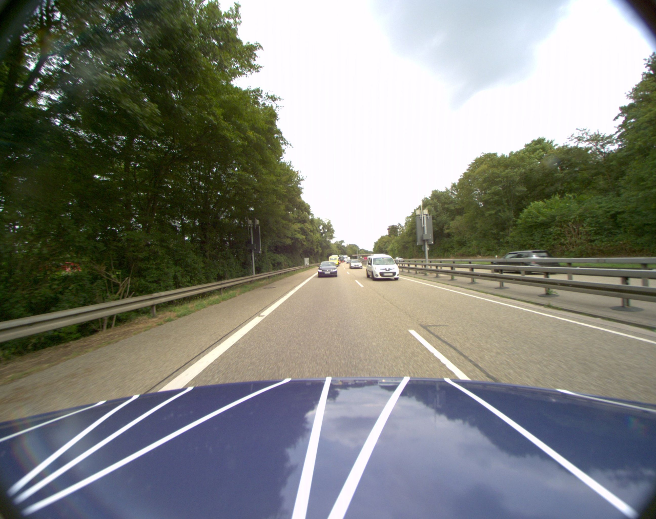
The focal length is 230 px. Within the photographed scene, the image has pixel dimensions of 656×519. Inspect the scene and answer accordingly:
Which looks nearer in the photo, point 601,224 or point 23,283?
point 23,283

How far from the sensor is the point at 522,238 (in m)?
29.6

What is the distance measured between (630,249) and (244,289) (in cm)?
3007

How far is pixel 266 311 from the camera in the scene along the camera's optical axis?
25.7ft

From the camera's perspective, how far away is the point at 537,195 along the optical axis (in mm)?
36019

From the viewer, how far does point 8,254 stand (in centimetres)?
527

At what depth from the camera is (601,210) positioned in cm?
2174

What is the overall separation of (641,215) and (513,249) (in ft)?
39.9

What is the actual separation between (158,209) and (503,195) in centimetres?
3853

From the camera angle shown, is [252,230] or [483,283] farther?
[252,230]

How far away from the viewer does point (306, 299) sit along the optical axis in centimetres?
965

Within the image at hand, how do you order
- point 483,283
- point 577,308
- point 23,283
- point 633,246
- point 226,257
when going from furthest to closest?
point 633,246, point 226,257, point 483,283, point 577,308, point 23,283

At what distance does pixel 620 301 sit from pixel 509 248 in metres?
34.6

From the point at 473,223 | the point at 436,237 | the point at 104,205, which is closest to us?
the point at 104,205

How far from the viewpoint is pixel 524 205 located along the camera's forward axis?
35180mm

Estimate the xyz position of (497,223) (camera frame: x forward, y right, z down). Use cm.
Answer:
(3435, 2511, -573)

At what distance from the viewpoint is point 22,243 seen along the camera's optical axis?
5.28 m

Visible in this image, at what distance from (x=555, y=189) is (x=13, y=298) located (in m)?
45.6

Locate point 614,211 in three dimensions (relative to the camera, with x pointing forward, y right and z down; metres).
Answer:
(20.50, 25.42, -4.51)

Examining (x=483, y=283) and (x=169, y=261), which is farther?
(x=483, y=283)

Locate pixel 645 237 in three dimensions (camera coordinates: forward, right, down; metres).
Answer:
(18.16, 24.92, -1.93)

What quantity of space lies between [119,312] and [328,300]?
6.37m

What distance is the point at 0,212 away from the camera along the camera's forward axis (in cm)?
505
